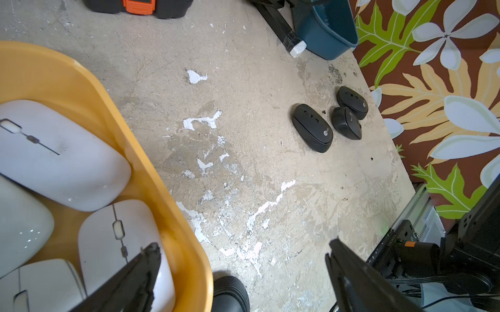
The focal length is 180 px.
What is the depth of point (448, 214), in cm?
52.3
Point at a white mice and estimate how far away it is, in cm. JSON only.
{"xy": [62, 156], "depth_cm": 14.4}
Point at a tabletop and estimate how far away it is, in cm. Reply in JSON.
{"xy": [243, 167], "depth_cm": 25.8}
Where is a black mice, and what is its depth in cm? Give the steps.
Location: (312, 129)
Edges: (294, 109), (329, 146)
Size in pixels = √((329 - 294)² + (146 - 109)²) = 51 px
Physical size ≈ 9.2 cm
Depth = focal length · physical size / size in pixels = 180 · 9.2 / 51 = 32.5 cm
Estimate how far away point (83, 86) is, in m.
0.148
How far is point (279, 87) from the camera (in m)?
0.344
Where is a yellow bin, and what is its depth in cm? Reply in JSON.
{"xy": [146, 162], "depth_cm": 14.0}
